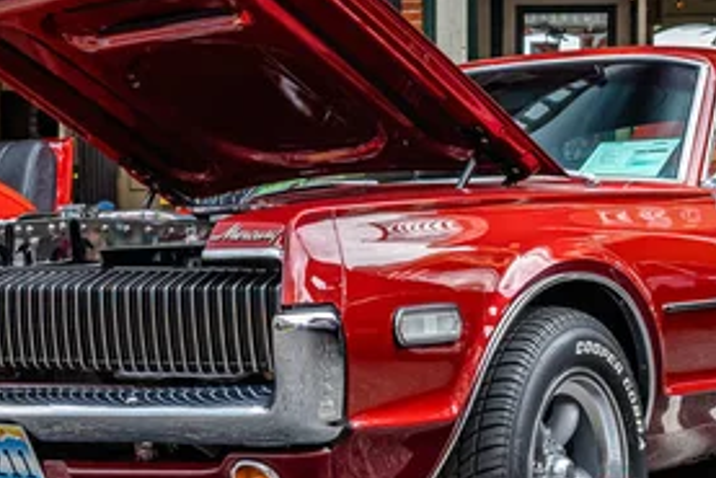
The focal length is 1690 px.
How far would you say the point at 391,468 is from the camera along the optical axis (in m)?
3.53

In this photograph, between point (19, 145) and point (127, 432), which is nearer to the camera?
point (127, 432)

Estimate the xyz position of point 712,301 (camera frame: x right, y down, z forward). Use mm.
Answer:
(974, 171, 4665)

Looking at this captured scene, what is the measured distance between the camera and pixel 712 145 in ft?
16.5

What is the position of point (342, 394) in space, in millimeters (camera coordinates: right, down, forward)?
(-32, 315, 3433)

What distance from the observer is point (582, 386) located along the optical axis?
4081mm

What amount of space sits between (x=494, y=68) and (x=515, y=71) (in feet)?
0.34

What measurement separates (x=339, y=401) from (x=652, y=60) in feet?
7.21

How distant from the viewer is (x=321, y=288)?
3.45 metres

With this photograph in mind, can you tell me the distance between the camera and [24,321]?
3791 millimetres

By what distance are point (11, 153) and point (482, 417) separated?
13.9 ft

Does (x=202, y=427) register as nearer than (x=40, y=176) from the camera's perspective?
Yes

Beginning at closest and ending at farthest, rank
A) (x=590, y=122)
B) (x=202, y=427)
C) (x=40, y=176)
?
(x=202, y=427) → (x=590, y=122) → (x=40, y=176)

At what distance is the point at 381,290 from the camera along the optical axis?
11.6 ft

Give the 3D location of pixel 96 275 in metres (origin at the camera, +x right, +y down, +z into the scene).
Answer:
(-0.59, 0.08, 3.84)

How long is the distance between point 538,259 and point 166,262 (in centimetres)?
86

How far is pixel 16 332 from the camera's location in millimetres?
3803

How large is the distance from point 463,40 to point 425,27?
48 centimetres

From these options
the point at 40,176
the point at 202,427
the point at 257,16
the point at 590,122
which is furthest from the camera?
the point at 40,176

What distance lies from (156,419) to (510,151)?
139 cm

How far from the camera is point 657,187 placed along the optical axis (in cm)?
470

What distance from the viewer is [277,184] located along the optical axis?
526cm

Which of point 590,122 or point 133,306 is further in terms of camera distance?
point 590,122
